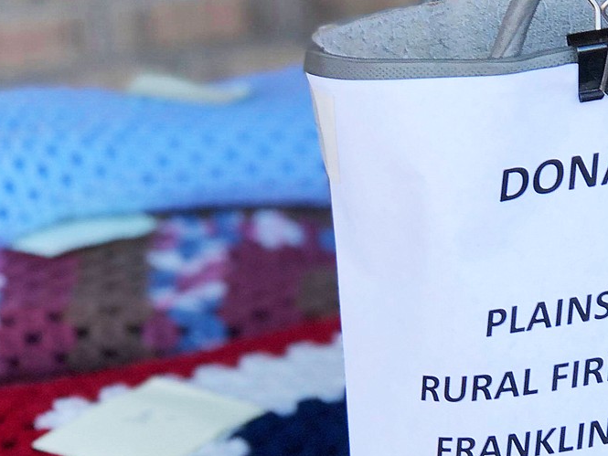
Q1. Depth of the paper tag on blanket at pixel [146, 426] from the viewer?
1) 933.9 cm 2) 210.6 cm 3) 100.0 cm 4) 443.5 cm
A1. 3)

